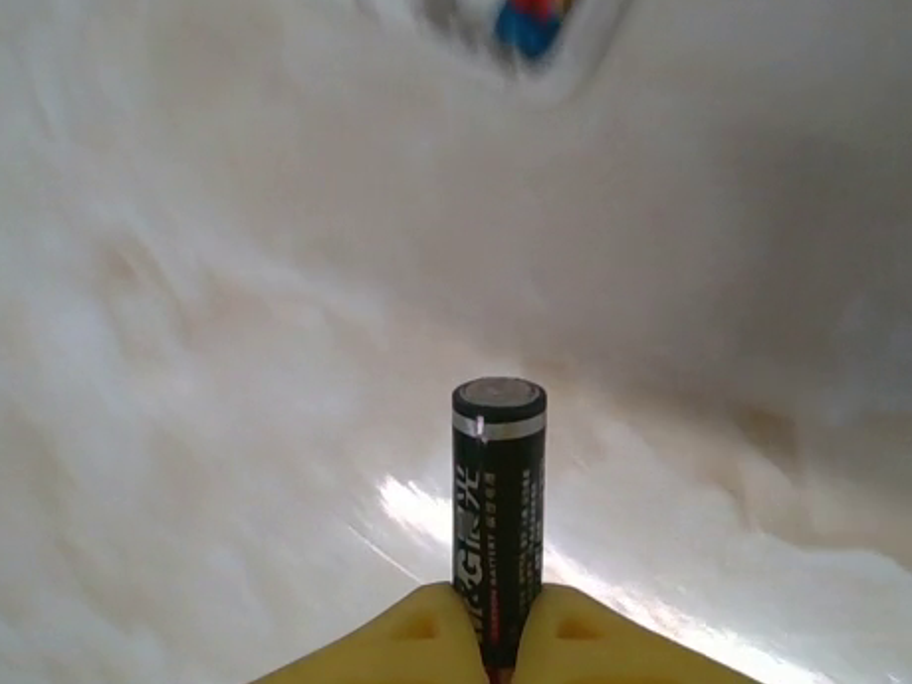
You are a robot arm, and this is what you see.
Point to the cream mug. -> Not found
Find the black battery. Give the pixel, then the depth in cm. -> (498,500), 8.2 cm
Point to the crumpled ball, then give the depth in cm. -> No crumpled ball visible
